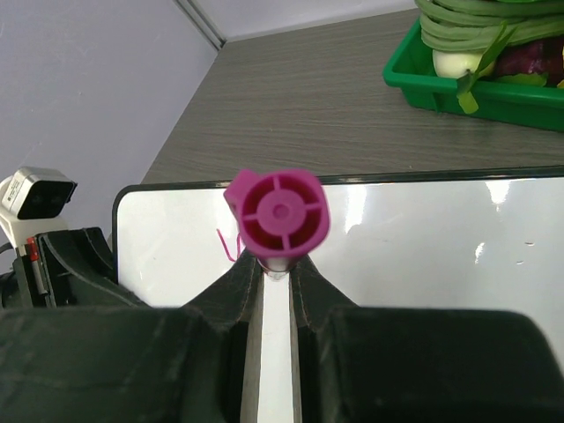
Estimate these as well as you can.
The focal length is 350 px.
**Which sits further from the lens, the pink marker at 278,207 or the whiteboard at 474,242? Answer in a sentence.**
Given the whiteboard at 474,242 and the pink marker at 278,207, the farther one from the lens is the whiteboard.

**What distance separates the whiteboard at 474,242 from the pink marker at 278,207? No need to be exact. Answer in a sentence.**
The segment joining the whiteboard at 474,242 and the pink marker at 278,207 has a length of 15 centimeters.

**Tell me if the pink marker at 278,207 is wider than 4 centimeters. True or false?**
False.

